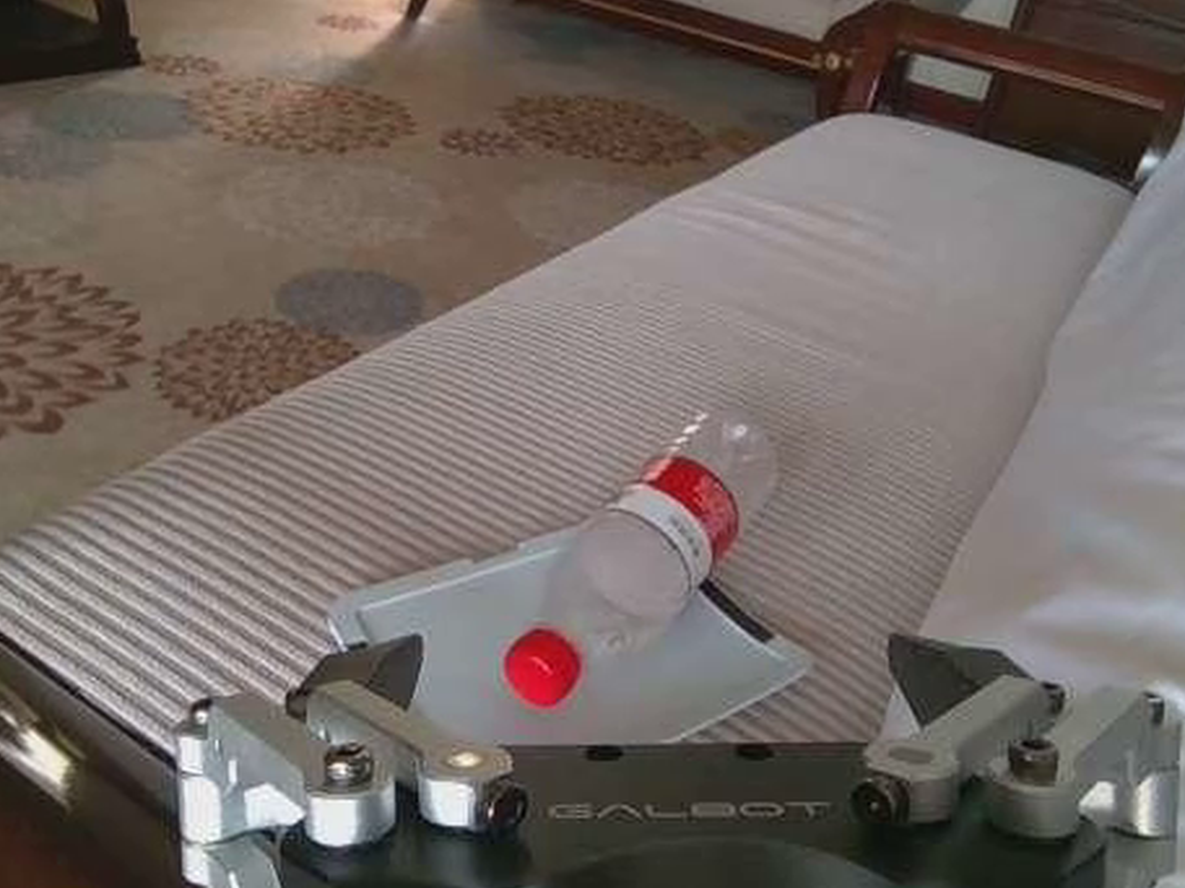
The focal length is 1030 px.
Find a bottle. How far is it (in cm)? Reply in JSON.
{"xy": [635, 564], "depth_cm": 48.8}
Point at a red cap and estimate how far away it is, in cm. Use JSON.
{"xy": [541, 660], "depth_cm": 44.8}
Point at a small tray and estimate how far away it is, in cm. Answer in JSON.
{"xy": [715, 660], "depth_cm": 50.3}
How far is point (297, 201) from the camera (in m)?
2.019
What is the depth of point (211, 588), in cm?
50.9
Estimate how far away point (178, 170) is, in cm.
206.2
